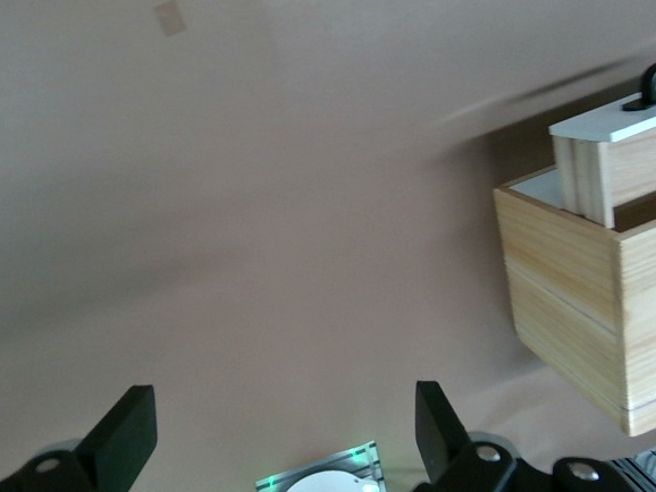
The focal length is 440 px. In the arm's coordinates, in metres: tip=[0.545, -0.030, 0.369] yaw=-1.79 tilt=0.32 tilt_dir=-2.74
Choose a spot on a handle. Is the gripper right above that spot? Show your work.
Handle: at (654, 95)
Spot straight below the gripper: (245, 173)
Error right in the picture ≈ 0.376 m
Error up in the picture ≈ 0.085 m
Picture right, in the arm's axes = (cos(yaw), sin(yaw)) = (cos(-1.79), sin(-1.79)) = (-0.217, -0.976)
Picture up, in the arm's axes = (-sin(yaw), cos(yaw)) = (0.976, -0.217)
Move = error right × picture right + error up × picture up = 0.376 × (-0.217, -0.976) + 0.085 × (0.976, -0.217) = (0.001, -0.385) m
New position = tip + move = (0.545, -0.030) + (0.001, -0.385) = (0.546, -0.415) m
Distance to move = √(0.001² + (-0.385)²) = 0.385 m
Lined up (within 0.02 m)? 0.385 ≥ 0.02, so no
